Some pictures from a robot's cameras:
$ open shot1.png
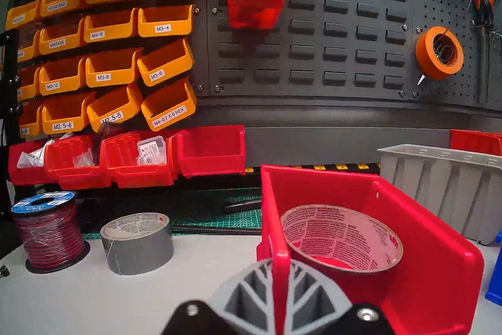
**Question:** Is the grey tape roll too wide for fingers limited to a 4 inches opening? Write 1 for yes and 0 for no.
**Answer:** 0

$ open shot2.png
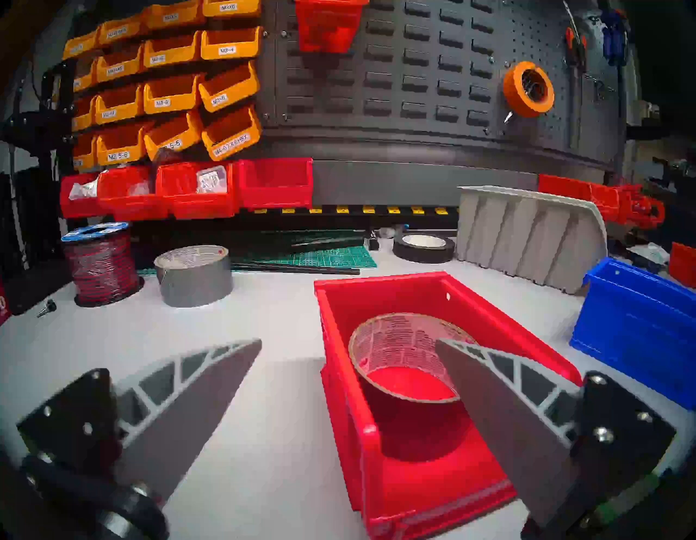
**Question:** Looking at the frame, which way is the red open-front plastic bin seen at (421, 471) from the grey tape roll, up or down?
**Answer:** Down.

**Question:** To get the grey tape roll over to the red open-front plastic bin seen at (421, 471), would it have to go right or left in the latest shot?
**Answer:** Right.

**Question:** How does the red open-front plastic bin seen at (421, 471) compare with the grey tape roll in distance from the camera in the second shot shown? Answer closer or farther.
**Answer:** Closer.

